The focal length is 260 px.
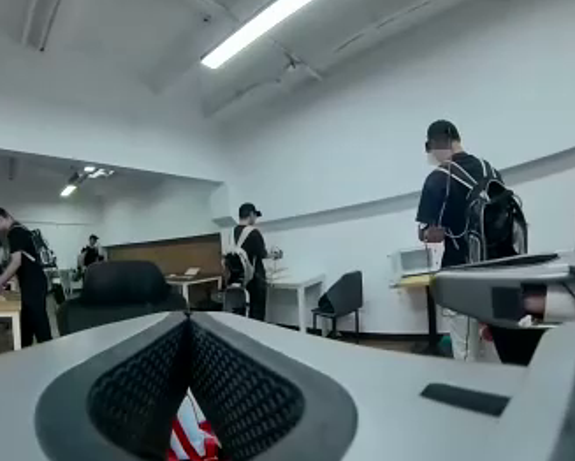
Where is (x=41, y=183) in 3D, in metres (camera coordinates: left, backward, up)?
(5.313, -4.097, 0.856)

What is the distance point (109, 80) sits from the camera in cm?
228.3

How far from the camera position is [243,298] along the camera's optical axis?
249.0 centimetres

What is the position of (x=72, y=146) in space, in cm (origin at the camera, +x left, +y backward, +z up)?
(207.6, -194.2, 78.9)

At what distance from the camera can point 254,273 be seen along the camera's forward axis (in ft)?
8.699

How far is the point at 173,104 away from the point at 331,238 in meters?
2.695

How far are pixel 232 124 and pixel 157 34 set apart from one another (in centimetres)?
185.5

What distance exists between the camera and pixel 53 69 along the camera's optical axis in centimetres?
169.7

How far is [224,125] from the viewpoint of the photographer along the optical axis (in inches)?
153.10

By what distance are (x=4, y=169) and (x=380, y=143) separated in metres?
6.796

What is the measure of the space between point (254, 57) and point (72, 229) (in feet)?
16.309

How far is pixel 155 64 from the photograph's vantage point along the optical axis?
2.498 metres

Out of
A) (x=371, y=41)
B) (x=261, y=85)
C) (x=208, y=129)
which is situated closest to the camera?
(x=371, y=41)

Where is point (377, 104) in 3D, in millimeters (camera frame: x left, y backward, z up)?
(-1050, -2819, 1321)

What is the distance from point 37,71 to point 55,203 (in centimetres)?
371.5

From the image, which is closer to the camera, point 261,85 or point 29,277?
point 29,277

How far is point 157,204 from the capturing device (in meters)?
4.966

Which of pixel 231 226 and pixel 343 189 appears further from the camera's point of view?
pixel 231 226

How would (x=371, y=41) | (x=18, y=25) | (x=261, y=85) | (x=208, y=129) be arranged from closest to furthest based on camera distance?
(x=18, y=25)
(x=371, y=41)
(x=261, y=85)
(x=208, y=129)

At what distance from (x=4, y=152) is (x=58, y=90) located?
90.1cm

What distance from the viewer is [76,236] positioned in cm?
443.5

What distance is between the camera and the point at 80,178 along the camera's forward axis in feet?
13.225

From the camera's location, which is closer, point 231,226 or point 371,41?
point 371,41
